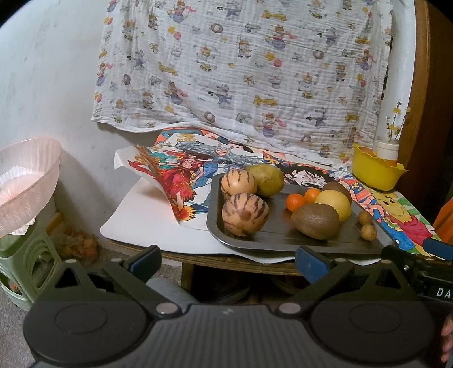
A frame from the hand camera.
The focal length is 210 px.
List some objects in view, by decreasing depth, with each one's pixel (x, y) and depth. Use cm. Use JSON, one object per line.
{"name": "white patterned cloth", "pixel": [304, 78], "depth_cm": 53.6}
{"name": "yellow plastic bowl", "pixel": [375, 172], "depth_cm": 51.2}
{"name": "small orange fruit", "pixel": [310, 195], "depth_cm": 34.6}
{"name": "small orange fruit", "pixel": [294, 201], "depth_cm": 31.8}
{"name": "small brown longan", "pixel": [364, 218], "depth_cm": 31.6}
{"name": "striped pepino melon", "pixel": [234, 181], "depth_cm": 29.4}
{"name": "yellow round fruit", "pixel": [334, 198], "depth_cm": 28.9}
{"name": "dark metal baking tray", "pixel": [279, 233], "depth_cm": 27.4}
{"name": "small brown longan", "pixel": [368, 232], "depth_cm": 27.1}
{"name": "brown potato", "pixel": [315, 220], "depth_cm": 24.8}
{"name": "striped pepino melon", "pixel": [244, 214], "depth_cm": 22.1}

